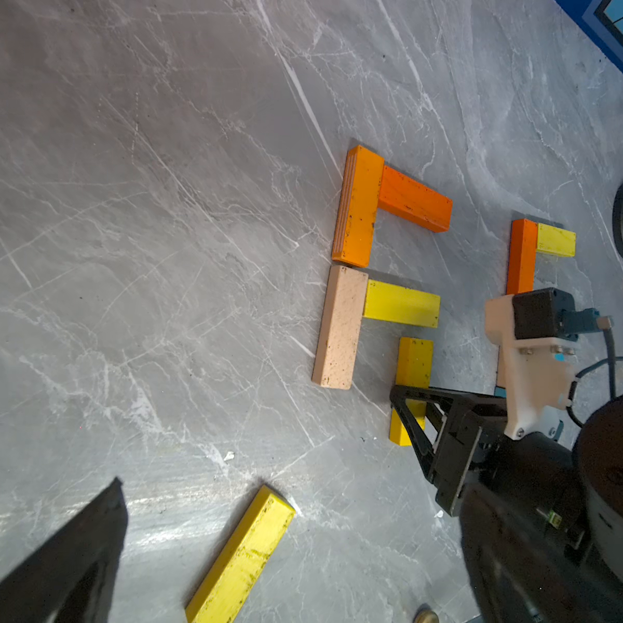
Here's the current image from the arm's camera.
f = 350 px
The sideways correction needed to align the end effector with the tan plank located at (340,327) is 3.4 centimetres to the right.
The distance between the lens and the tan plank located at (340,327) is 27.1 centimetres.
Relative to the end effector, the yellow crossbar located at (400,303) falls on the right.
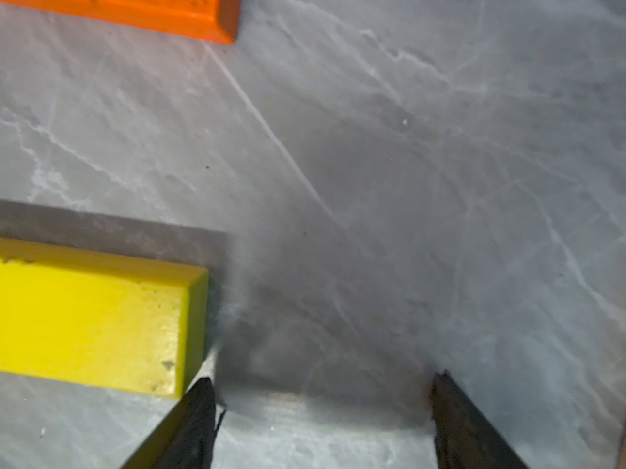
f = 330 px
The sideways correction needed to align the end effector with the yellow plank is 8.0 centimetres to the left.
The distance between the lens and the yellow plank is 8.8 centimetres.
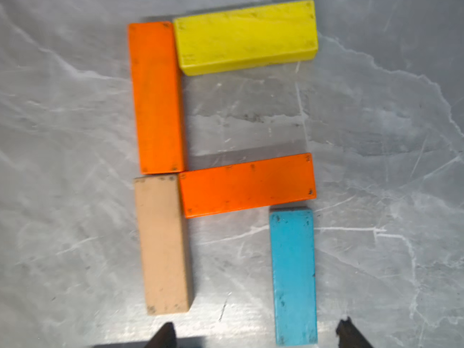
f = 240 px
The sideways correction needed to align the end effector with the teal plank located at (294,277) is 2.4 centimetres to the right.
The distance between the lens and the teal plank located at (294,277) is 16.8 centimetres.
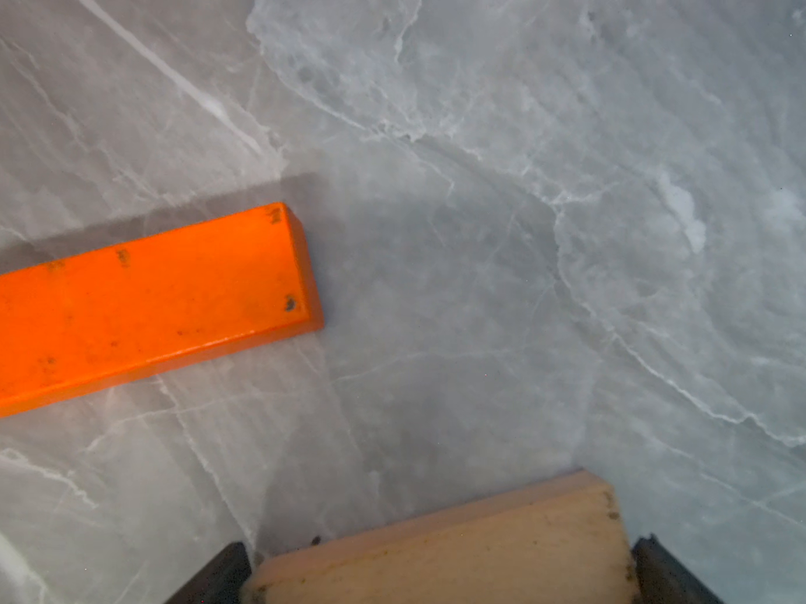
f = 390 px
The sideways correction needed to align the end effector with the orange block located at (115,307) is 8.1 centimetres to the left.
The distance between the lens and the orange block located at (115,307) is 9.5 centimetres.
